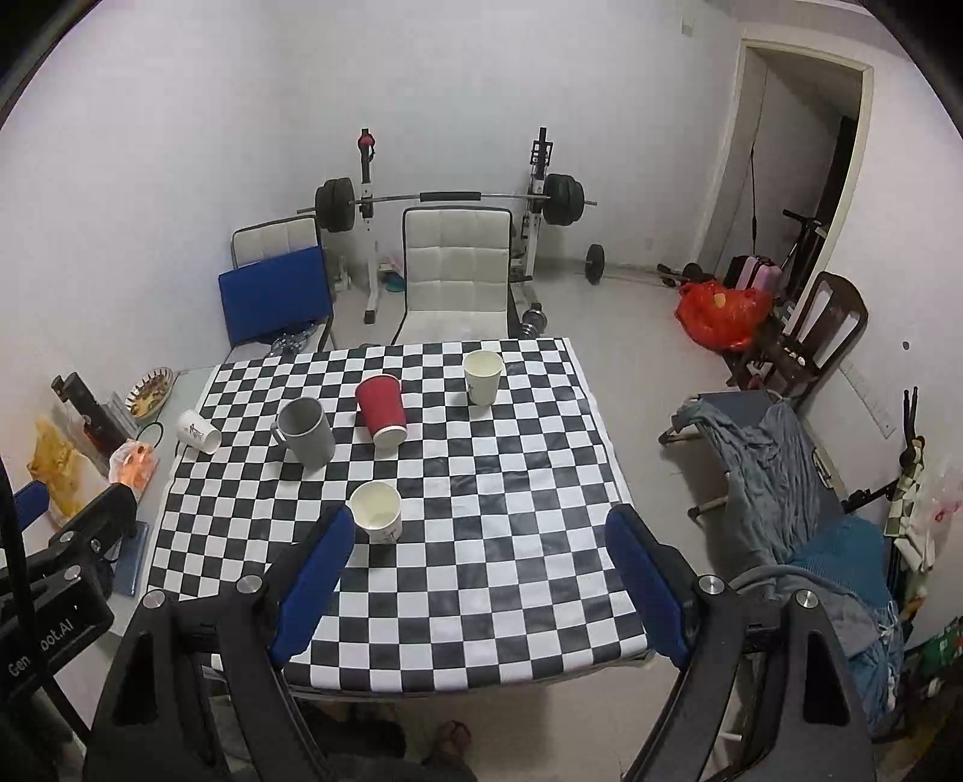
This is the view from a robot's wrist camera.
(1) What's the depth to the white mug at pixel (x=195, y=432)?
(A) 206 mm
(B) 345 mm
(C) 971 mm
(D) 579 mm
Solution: (D)
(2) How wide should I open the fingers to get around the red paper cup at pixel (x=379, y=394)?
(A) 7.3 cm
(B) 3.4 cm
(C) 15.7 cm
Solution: (A)
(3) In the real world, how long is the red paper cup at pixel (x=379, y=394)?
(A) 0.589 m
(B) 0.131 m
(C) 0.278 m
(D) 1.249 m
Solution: (B)
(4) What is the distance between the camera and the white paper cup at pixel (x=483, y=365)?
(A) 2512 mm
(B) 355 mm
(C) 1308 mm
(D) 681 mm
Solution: (D)
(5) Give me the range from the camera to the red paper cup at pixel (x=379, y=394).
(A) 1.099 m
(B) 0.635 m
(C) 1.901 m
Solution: (B)
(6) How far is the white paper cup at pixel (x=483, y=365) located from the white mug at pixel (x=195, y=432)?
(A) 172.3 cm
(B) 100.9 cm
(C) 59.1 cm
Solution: (C)
